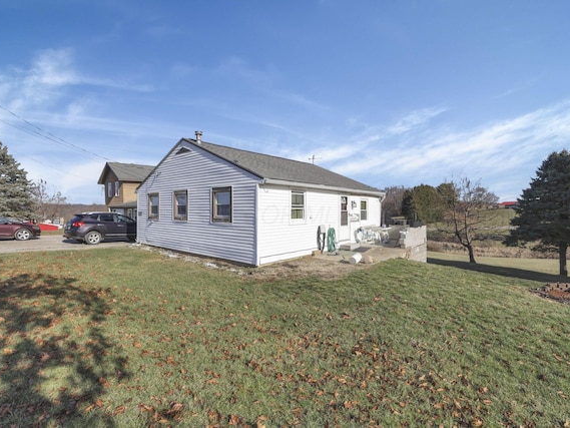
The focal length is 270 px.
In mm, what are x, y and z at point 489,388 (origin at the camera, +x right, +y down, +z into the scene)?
(2584, 2206, 3400)

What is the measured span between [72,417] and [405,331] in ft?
15.8

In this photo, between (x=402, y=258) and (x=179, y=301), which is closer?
(x=179, y=301)

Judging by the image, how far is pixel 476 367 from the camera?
151 inches

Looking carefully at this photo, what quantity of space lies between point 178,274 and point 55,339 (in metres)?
4.41

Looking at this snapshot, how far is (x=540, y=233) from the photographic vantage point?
17162mm

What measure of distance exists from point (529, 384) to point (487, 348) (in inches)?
35.3

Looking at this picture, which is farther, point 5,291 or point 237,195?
point 237,195

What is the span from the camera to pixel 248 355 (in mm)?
4141

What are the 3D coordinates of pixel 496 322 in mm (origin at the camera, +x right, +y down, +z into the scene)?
(4181, 2144, 5319)

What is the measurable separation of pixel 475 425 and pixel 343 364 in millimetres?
1596

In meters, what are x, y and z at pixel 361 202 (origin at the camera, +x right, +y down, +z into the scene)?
(4.32, -0.61, 15.39)

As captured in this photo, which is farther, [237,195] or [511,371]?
[237,195]

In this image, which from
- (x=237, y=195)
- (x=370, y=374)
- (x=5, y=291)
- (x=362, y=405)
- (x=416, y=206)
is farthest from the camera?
(x=416, y=206)

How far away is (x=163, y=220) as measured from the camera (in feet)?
45.8

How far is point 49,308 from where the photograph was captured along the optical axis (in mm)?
5457

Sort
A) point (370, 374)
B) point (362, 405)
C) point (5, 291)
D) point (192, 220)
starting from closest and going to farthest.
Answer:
1. point (362, 405)
2. point (370, 374)
3. point (5, 291)
4. point (192, 220)

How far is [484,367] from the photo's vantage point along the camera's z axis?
385cm

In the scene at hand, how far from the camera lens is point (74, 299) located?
237 inches

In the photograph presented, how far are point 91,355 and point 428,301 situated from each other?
21.6 ft

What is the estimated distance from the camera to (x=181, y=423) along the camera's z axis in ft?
9.30

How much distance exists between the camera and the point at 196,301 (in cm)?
637

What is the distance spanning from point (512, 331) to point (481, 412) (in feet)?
9.11
